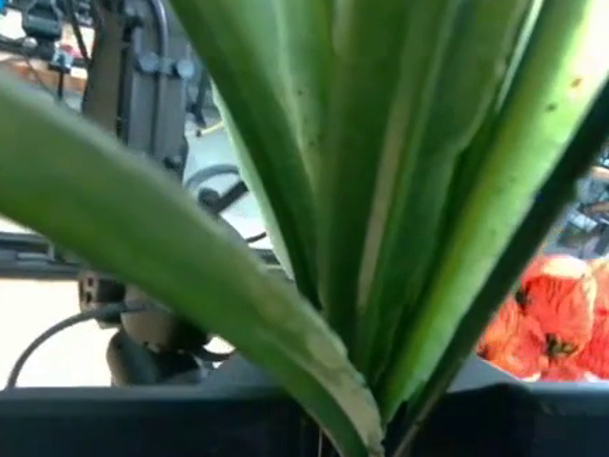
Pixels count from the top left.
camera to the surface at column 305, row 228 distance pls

0.067 m

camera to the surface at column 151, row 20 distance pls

0.286 m

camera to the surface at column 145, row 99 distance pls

0.293 m

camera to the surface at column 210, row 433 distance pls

0.035 m

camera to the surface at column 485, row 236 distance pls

0.060 m

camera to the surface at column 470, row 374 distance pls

0.062 m

